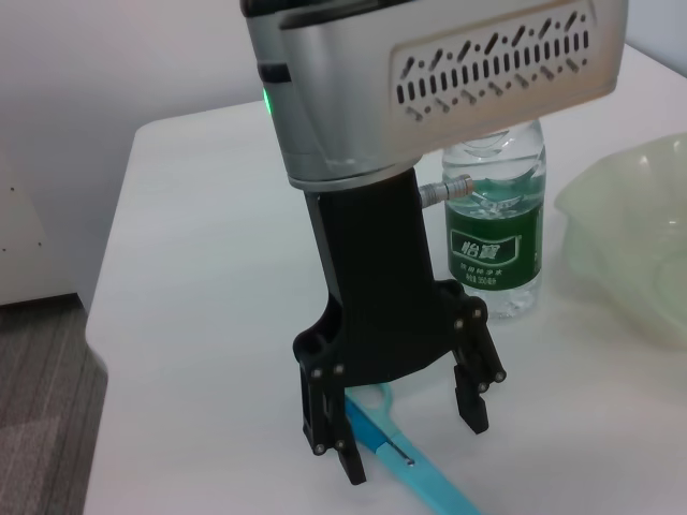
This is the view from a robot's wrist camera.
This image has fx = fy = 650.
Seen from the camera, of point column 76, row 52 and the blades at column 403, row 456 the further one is point column 76, row 52.
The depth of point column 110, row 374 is 0.433 meters.
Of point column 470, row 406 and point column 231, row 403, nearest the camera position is point column 470, row 406.
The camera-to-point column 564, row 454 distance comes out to 0.336 meters.
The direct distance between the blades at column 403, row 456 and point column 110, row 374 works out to 0.209 meters.
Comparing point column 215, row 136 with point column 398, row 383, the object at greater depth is point column 215, row 136.
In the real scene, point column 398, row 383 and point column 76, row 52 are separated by 0.584 meters, point to point.
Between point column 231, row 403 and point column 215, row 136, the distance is 0.410 meters.
